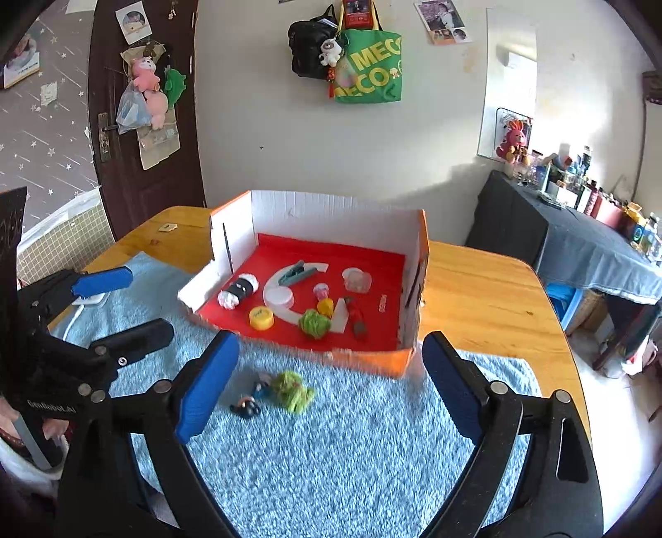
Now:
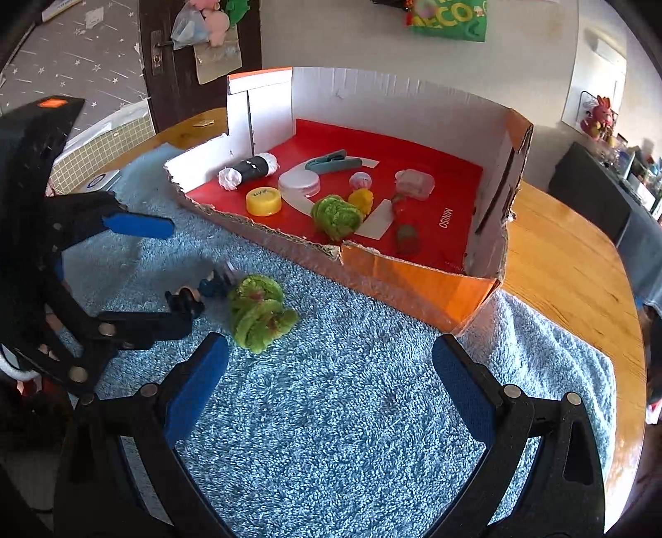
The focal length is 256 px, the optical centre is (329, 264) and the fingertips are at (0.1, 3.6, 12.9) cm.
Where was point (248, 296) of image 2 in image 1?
[291, 385]
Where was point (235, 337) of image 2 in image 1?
[288, 409]
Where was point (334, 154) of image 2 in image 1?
[295, 266]
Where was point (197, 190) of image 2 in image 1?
[203, 309]
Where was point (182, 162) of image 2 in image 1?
[188, 290]
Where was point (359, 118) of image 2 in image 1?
[307, 230]
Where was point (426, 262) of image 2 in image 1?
[375, 343]
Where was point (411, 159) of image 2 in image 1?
[351, 258]
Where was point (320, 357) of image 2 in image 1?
[330, 407]
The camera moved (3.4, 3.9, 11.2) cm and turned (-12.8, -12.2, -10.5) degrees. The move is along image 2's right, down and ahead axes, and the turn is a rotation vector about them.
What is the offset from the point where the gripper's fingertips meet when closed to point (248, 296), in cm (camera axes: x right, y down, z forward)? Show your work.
In image 1: (291, 385)
Lens distortion: too large to triangulate
Estimated depth ≈ 12.8 cm
Right of the camera ≈ -4.2 cm
Down from the camera ≈ 1.6 cm
From the fingertips = (right, down, depth) − fingertips = (-4.2, 1.6, 12.8) − (0.1, 3.6, 12.9) = (-4.3, -2.0, -0.1) cm
If I closed now, would that point be between the fingertips? no
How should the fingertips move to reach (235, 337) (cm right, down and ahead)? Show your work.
In image 1: (288, 409)
Lens distortion: too large to triangulate
Estimated depth ≈ 12.0 cm
Right of the camera ≈ -4.8 cm
Down from the camera ≈ 3.7 cm
From the fingertips = (right, down, depth) − fingertips = (-4.8, 3.7, 12.0) − (0.1, 3.6, 12.9) = (-4.9, 0.1, -0.9) cm
If I closed now, would that point be between the fingertips? maybe
